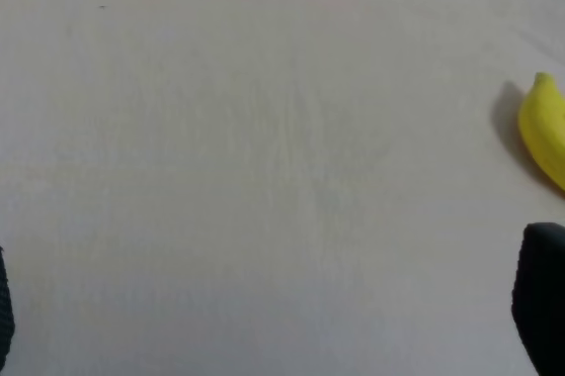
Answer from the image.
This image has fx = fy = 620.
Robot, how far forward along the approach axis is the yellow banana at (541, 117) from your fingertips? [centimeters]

25.5 cm

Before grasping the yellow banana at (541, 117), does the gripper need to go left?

no

